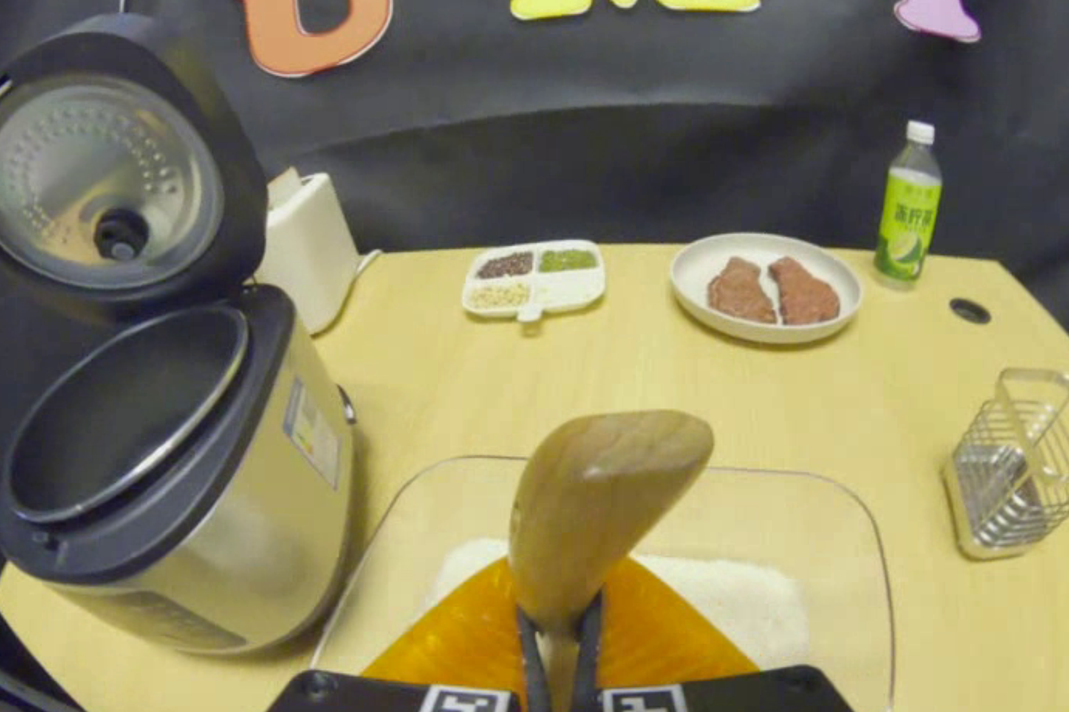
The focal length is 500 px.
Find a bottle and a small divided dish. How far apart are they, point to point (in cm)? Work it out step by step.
Bottle: pixel (911, 201), depth ≈ 39.2 cm
Small divided dish: pixel (532, 279), depth ≈ 55.8 cm
Difference across the image ≈ 41.1 cm
Depth difference = 55.8 - 39.2 = 16.6 cm
Distance = √(difference across the image² + depth difference²) = √(41.1² + 16.6²) = 44.3 cm
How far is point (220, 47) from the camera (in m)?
0.510
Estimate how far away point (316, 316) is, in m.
0.524
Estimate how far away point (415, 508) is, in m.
0.324
